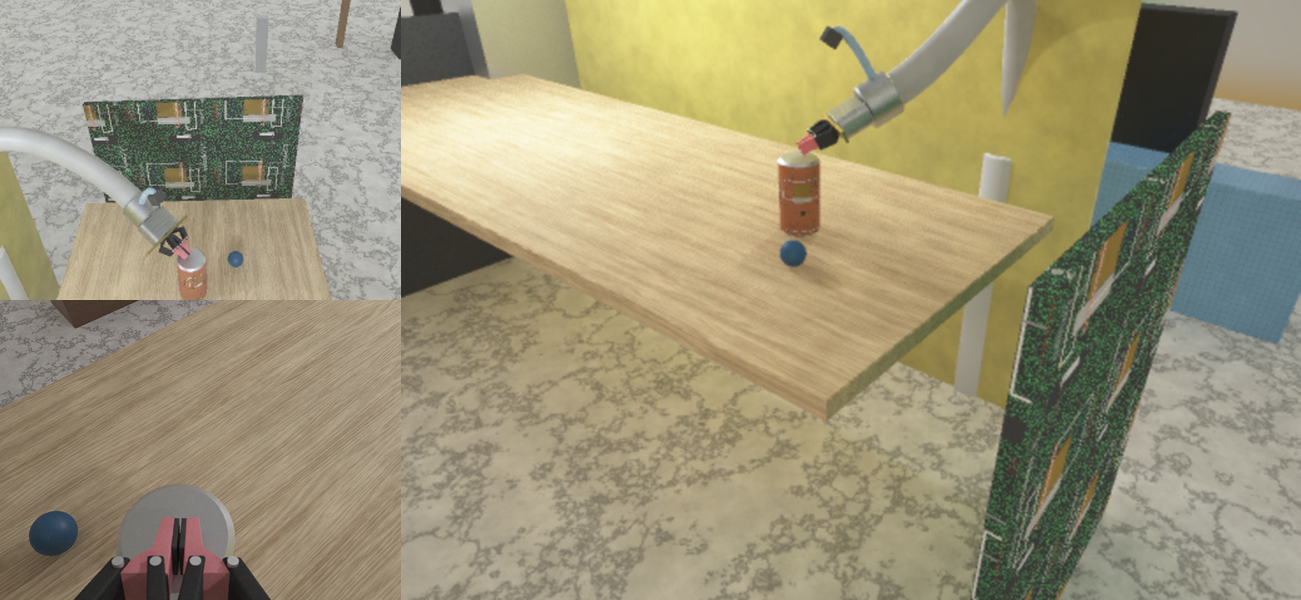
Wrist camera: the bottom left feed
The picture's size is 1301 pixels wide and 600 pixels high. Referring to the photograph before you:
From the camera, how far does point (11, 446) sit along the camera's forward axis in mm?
353

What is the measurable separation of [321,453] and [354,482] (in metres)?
0.044

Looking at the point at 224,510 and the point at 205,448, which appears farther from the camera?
the point at 205,448

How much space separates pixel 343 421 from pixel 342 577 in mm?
179

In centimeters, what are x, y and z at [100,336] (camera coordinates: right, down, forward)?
(-49.2, -56.1, 145.5)

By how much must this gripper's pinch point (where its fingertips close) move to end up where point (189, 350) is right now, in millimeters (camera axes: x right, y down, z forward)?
(-7, -186, 281)

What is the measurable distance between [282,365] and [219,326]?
125 millimetres

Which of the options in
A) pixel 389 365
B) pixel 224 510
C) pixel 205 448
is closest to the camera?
pixel 224 510

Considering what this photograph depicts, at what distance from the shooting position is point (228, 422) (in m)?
0.355

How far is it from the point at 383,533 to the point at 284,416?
0.160 m

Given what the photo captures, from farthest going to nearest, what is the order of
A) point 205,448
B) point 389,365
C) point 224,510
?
1. point 389,365
2. point 205,448
3. point 224,510

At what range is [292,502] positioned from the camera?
0.968ft

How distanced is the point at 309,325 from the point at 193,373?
20.0cm

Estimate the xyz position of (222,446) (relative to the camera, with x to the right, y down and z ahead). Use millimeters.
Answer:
(26, -4, 336)

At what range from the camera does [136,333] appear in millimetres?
1451

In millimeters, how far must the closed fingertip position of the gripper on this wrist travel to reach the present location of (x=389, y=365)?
392

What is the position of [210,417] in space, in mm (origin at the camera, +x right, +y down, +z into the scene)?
(13, -39, 360)

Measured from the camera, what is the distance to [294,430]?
34.3 cm

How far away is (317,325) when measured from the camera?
0.447m

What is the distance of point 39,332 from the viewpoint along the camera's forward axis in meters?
1.498

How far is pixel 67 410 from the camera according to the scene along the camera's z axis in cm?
37.9

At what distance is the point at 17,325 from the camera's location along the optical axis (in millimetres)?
1538

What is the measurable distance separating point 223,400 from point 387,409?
0.198 m
